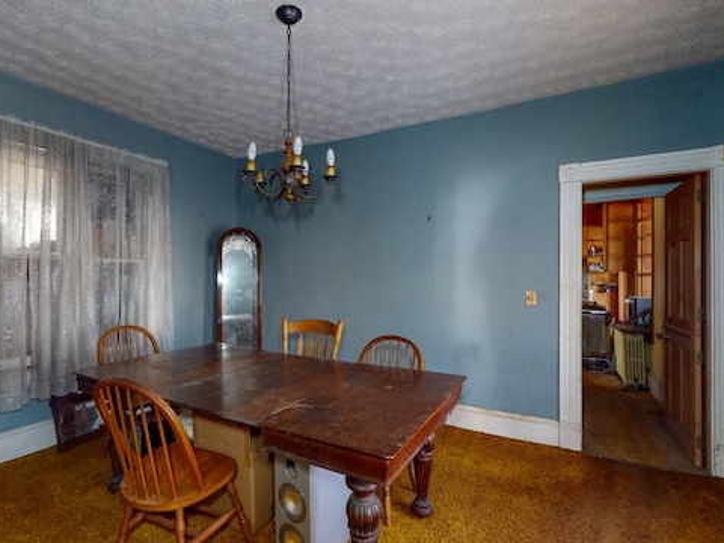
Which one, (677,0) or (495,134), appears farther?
(495,134)

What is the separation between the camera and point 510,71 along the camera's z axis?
2.55 metres

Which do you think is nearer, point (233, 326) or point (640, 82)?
point (640, 82)

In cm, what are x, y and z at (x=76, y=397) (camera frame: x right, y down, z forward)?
(-208, 92, 255)

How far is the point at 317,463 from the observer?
120cm

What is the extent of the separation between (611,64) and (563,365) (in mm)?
2036

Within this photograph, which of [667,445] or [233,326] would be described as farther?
[233,326]

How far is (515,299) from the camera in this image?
10.1 ft

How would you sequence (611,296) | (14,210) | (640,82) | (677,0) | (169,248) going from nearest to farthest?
(677,0), (14,210), (640,82), (169,248), (611,296)

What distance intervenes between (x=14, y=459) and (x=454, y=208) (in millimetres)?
3740

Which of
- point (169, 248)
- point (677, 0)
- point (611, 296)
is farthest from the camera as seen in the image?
point (611, 296)

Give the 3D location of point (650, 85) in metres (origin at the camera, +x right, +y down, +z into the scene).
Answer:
(1.92, -1.25, 2.73)

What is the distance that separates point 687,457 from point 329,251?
10.2 ft

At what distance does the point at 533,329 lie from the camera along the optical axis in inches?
119

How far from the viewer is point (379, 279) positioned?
355cm

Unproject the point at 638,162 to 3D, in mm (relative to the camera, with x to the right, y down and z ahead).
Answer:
(1857, -742, 2746)

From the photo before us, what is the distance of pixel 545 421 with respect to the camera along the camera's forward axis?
2.96 m

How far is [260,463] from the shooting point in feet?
5.87

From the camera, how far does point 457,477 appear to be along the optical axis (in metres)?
2.40

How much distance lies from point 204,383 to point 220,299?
83.9 inches

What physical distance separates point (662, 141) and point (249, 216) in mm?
3583

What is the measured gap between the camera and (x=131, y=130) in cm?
311

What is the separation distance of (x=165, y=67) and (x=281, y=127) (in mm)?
1159
